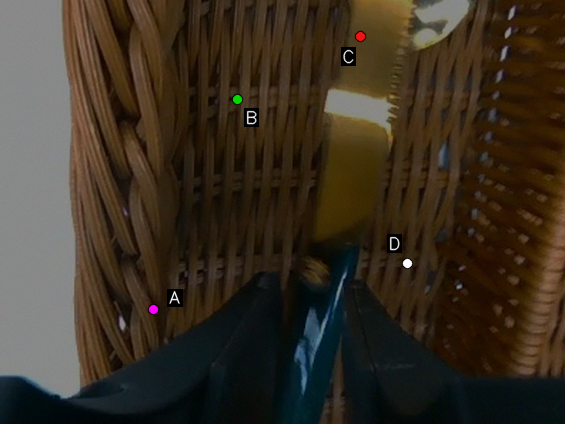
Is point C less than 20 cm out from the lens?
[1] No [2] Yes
2
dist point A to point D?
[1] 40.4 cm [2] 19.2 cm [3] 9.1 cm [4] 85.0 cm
3
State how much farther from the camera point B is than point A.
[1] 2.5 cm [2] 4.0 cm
2
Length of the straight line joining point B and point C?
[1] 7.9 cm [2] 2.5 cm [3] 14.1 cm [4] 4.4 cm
4
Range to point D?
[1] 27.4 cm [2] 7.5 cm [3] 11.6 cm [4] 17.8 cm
4
